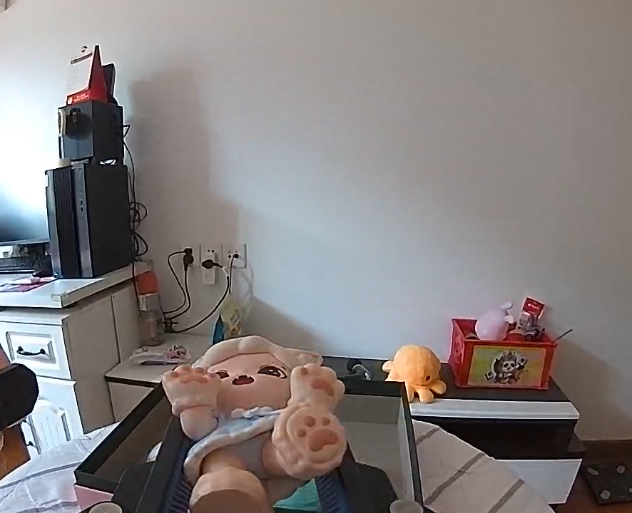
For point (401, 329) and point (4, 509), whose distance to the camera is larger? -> Point (401, 329)
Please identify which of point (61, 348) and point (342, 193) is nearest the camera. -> Point (61, 348)
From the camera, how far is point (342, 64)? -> 4.6 ft
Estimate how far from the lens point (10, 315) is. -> 3.5 ft
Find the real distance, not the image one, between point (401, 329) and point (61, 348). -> 3.6 ft
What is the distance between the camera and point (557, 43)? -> 4.3 ft
